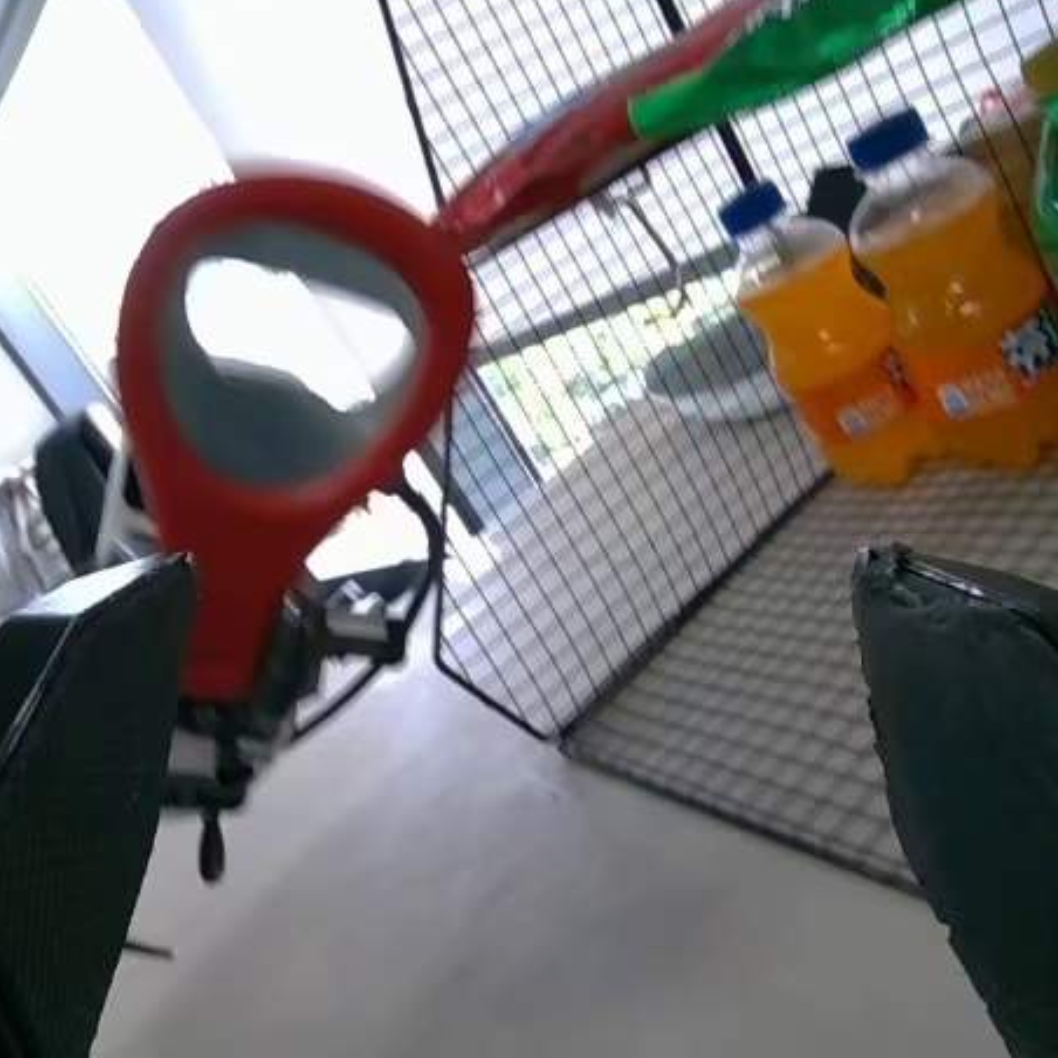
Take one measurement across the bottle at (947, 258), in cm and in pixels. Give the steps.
True size: about 15.1 cm
Edges: (888, 119), (1034, 461)
Size in the image = sqrt((1034 - 888)^2 + (461 - 119)^2) = 372 px
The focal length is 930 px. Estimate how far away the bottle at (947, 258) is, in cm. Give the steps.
Depth = focal length * true size / size in the image = 930 * 15.1 / 372 = 37.8 cm
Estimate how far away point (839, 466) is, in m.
0.441
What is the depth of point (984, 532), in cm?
36.4
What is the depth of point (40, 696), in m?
0.067
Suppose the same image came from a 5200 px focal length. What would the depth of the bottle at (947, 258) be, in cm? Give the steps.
Depth = focal length * true size / size in the image = 5200 * 15.1 / 372 = 211.1 cm
